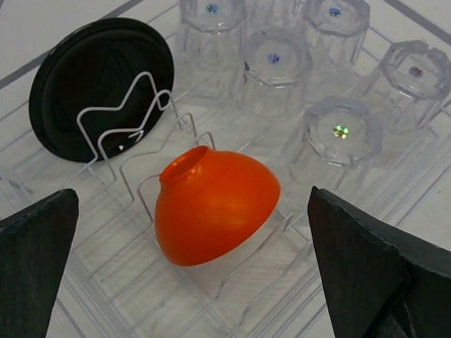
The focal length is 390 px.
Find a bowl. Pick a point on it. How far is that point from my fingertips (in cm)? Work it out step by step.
Where the fingertips would meet: at (189, 219), depth ≈ 14.8 cm
Bowl: at (215, 207), depth ≈ 28.7 cm
Forward = object depth − fingertip depth = 28.7 − 14.8 = 13.9 cm
Right of the fingertips ≈ 1.1 cm
Down from the fingertips ≈ 1.4 cm
Distance = √(forward² + right² + down²) = √(13.9² + 1.1² + 1.4²) = 14.0 cm
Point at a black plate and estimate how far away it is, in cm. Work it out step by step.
Location: (89, 81)
Edges: (44, 147), (159, 32)
Size in the image = √((159 − 44)² + (147 − 32)²) = 163 px
True size ≈ 14.6 cm
Distance from the camera = focal length × true size ÷ size in the image = 390 × 14.6 ÷ 163 = 34.9 cm
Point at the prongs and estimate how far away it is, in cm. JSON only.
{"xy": [124, 105], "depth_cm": 38.0}
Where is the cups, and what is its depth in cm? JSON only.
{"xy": [270, 61], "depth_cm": 34.9}
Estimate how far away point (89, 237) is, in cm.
38.7
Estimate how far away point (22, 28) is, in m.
0.50
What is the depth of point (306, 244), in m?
0.39
